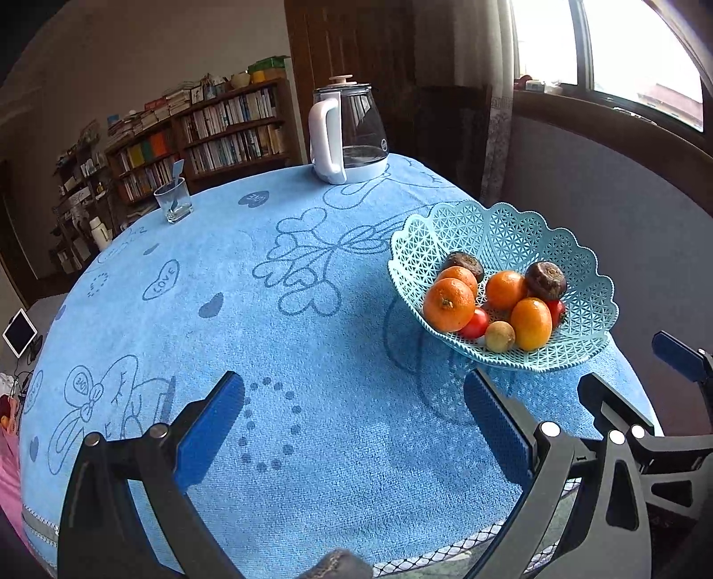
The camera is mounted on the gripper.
The range from the camera to pixel (x=396, y=342) is 0.220 metres.
The range from the camera to the table seen at (x=312, y=312) is 0.252 metres.
Pixel (x=238, y=367) lies at roughly 0.214 metres from the camera.
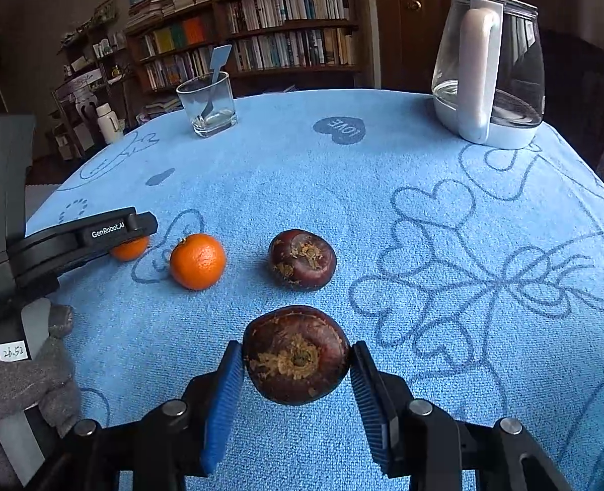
The range from the camera to the dark brown fruit seen at (x=297, y=355) is 0.108 metres.
The range from the camera to pixel (x=530, y=235) is 0.200 metres.
Pixel (x=70, y=277) lies at roughly 0.229 metres from the camera.
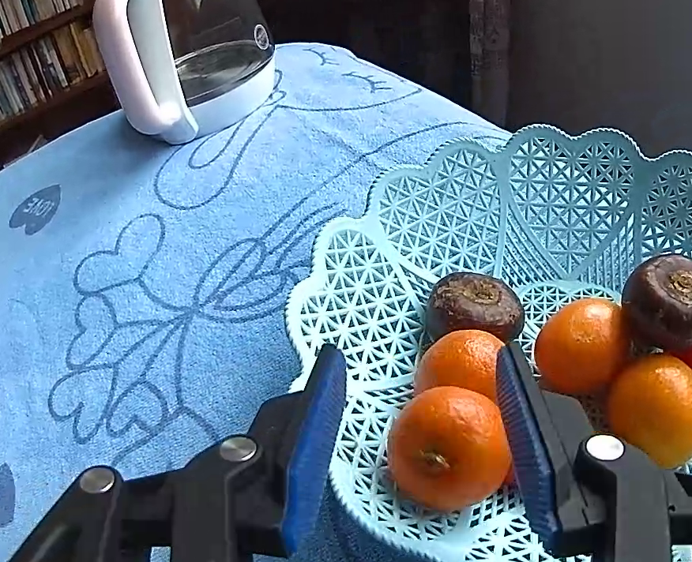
The range from the camera to the basket seen at (x=584, y=162) is 0.219 metres.
The range from the camera to the orange seen at (x=449, y=447) is 0.131 metres.
Pixel (x=463, y=24) lies at roughly 0.953 metres from the camera.
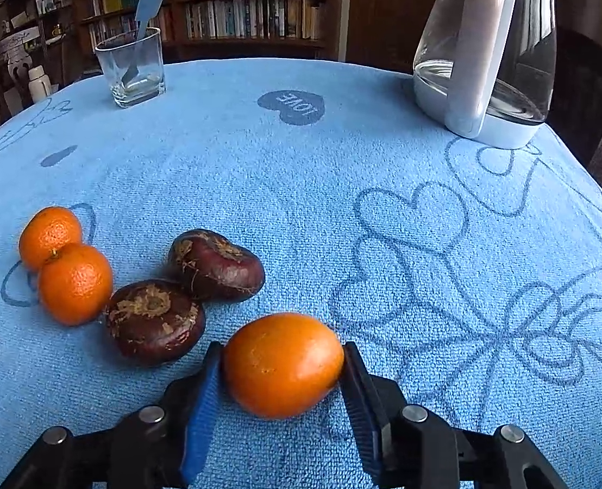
The range from the camera to the small orange fruit seen at (x=284, y=364) is 0.099 metres.
The range from the camera to the blue cloth-covered table seen at (x=393, y=140) is 0.251 metres.
Pixel (x=51, y=90) lies at roughly 1.273 metres from the camera.
